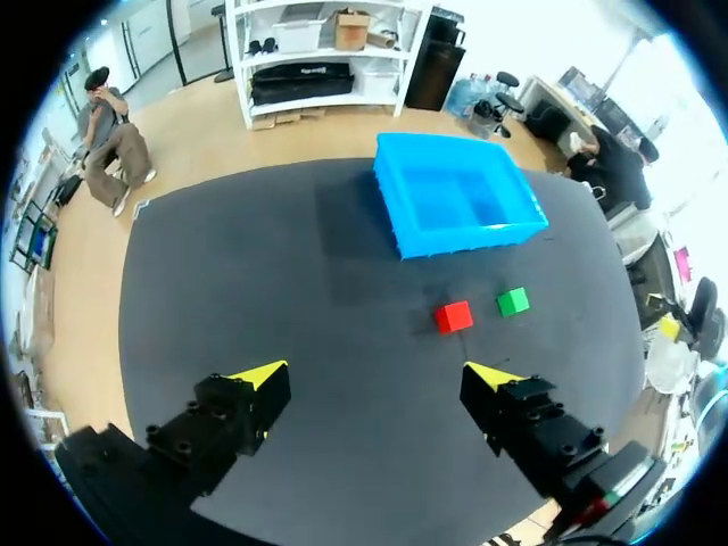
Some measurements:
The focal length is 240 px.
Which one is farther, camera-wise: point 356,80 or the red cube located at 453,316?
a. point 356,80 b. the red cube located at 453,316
a
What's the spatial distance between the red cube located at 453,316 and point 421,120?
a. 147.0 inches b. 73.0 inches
b
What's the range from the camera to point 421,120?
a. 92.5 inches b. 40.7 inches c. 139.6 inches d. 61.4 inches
d
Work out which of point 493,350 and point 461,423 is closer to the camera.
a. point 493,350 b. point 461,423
b
